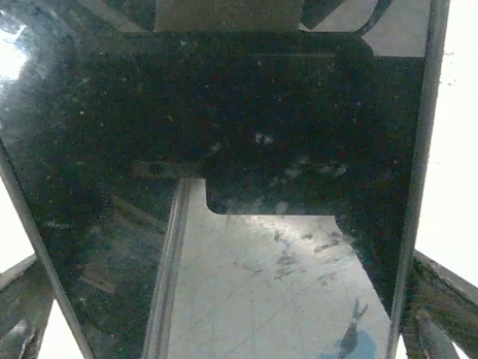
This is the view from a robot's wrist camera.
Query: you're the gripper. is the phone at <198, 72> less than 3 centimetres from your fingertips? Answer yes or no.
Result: no
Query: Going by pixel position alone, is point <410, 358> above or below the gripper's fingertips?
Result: below
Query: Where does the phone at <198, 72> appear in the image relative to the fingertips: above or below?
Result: above
